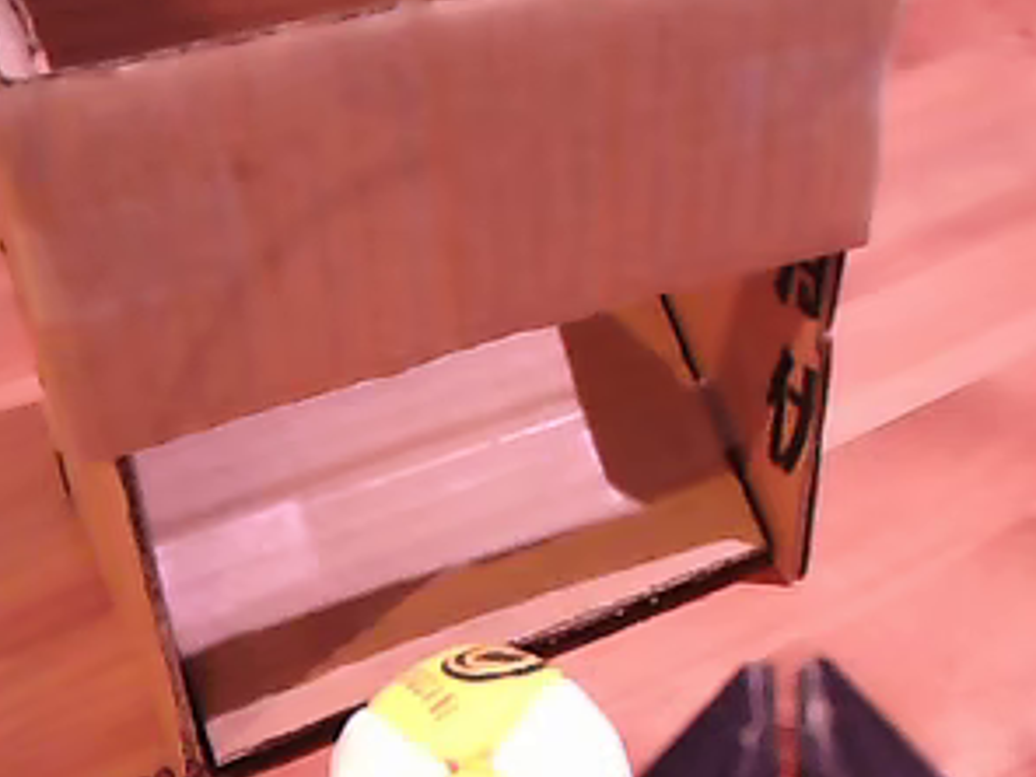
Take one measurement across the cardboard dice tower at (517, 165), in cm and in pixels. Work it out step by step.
Real size ≈ 15.2 cm
Endpoints: (22, 303), (882, 64)
Size in pixels = sqrt((882 - 22)^2 + (303 - 64)^2) = 893 px
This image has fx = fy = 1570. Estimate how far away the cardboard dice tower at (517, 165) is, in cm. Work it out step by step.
Distance from the camera = focal length * real size / size in pixels = 1570 * 15.2 / 893 = 26.7 cm
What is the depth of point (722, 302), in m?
0.37
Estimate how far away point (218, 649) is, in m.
0.34
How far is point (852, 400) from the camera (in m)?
0.44
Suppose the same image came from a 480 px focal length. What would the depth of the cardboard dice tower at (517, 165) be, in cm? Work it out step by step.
Distance from the camera = focal length * real size / size in pixels = 480 * 15.2 / 893 = 8.2 cm
